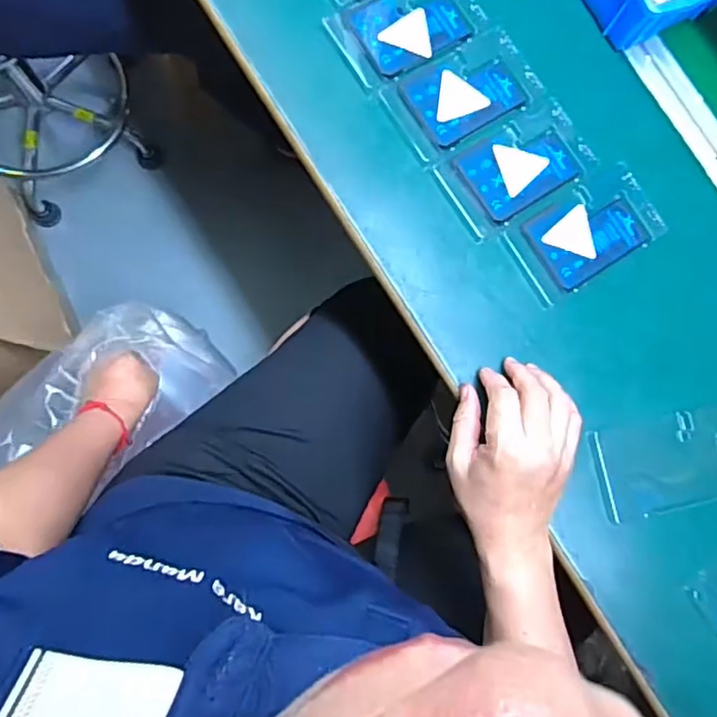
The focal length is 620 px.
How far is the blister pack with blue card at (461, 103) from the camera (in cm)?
51.5
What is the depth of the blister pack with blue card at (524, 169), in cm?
51.1
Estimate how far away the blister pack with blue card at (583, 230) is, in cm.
50.9
